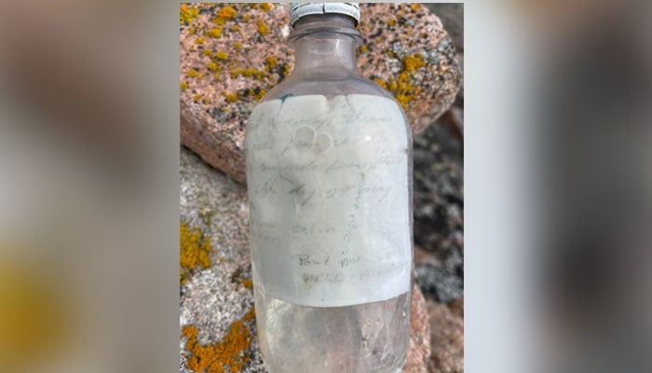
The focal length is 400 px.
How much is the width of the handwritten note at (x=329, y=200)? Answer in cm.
Best guess: 9.5 cm.
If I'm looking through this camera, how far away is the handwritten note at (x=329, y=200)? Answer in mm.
178 mm.
